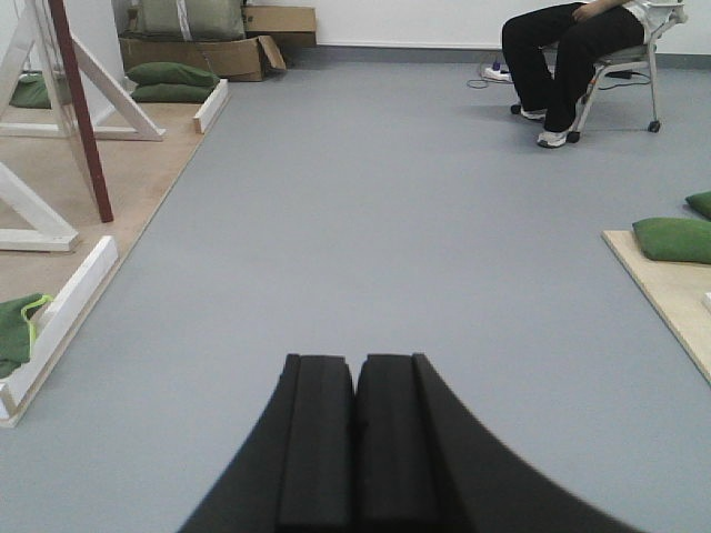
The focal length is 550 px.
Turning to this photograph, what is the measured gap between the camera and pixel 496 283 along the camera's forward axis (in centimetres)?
169.0

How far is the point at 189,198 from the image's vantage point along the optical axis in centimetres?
212.7

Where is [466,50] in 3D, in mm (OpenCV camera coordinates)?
(791, -1401, 3908)

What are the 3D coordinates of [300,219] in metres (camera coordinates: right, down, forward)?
(-0.196, -0.107, 2.010)

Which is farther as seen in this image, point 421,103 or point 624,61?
point 421,103

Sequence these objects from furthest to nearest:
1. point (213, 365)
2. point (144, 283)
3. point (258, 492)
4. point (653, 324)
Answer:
point (144, 283) > point (653, 324) > point (213, 365) > point (258, 492)

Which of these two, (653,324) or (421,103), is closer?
(653,324)

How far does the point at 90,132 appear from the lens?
68.88 inches

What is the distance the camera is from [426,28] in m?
3.832

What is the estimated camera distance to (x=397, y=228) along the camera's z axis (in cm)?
197.1

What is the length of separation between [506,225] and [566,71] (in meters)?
0.942

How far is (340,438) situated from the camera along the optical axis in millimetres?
111

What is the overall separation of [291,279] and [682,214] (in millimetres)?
1513

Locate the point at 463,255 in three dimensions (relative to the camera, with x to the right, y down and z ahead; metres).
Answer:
(0.363, 0.025, 1.819)

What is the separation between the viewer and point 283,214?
2032 mm

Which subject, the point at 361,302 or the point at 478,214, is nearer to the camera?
the point at 361,302

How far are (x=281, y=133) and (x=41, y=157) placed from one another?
105.7cm

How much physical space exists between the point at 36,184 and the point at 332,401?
240.2cm

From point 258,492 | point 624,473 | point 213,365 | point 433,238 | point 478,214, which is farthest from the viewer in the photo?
point 478,214

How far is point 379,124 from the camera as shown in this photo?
2.875 metres

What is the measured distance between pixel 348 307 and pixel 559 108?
1.627m

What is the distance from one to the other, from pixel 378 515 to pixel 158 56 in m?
3.700

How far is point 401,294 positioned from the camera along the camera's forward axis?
5.348 feet
